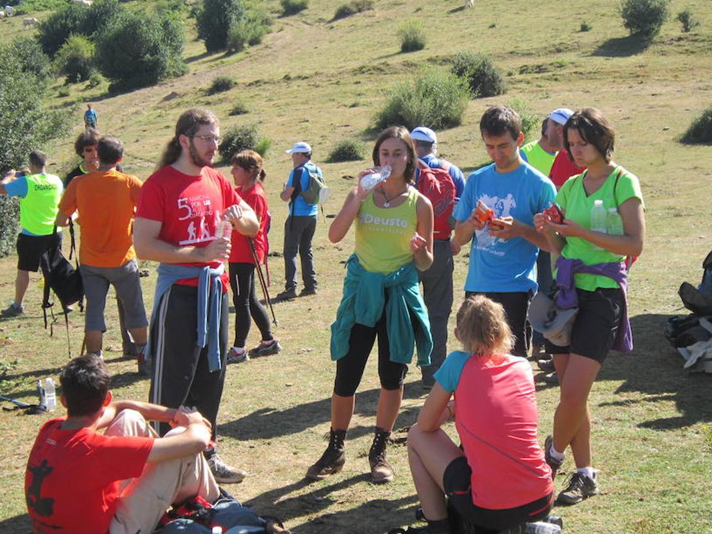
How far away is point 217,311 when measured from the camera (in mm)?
4887

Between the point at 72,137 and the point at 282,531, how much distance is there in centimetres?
2904

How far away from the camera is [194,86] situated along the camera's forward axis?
133 feet

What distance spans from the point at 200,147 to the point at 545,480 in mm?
2428

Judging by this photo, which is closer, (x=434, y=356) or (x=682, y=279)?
(x=434, y=356)

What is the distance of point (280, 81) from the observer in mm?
36594

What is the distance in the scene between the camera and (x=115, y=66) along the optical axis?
43347 mm

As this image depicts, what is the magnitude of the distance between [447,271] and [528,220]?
6.60 feet

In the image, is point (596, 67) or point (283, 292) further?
point (596, 67)

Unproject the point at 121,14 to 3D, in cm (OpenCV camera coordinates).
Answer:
(-1473, -1590, 5602)

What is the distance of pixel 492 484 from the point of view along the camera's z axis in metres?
3.91

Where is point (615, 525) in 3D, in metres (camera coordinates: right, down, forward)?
(1.28, 1.28, 4.40)

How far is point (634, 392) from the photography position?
655 cm

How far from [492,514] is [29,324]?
7.22 meters

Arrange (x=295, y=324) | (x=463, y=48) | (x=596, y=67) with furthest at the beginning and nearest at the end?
(x=463, y=48) > (x=596, y=67) > (x=295, y=324)

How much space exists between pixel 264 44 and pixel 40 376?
43225 mm

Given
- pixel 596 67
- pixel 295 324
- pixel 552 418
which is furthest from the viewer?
pixel 596 67

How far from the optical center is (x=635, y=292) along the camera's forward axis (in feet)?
30.8

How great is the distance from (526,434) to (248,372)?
418 cm

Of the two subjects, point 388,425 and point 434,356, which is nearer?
point 388,425

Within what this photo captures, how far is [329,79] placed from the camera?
34993mm

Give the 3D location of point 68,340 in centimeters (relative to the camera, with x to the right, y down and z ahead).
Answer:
(-267, 68, 826)

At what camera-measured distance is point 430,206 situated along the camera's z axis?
16.8ft
